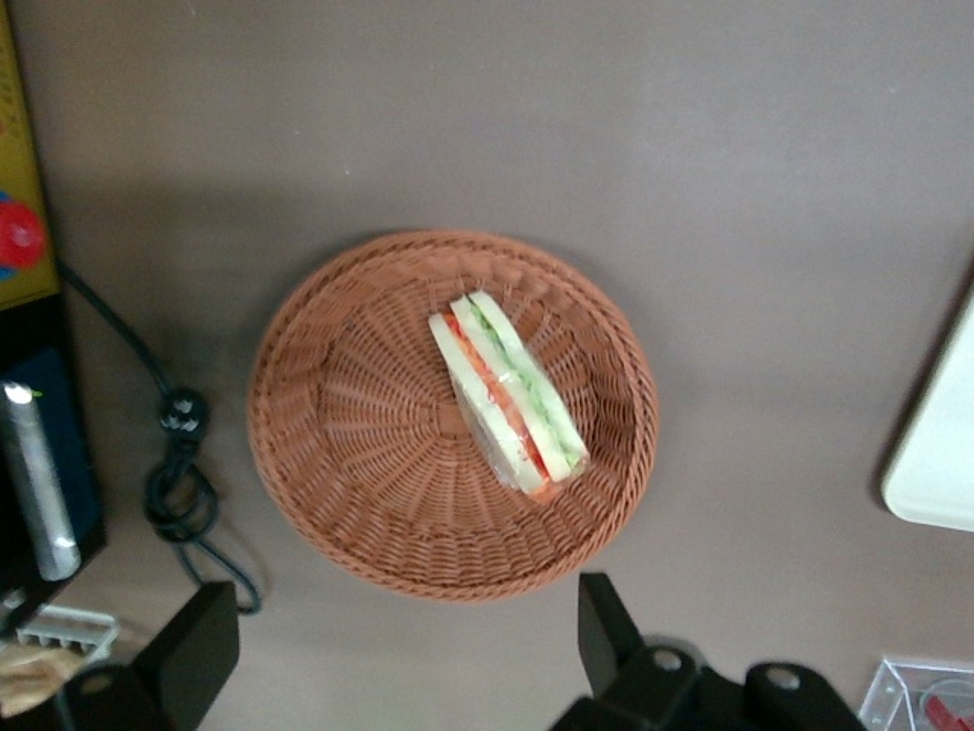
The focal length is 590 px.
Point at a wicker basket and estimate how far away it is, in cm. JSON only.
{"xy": [370, 463], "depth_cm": 47.7}
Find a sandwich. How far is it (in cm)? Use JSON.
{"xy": [512, 407], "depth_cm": 36.8}
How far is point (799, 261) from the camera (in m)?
0.43
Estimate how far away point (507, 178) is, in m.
0.41
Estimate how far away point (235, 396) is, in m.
0.47
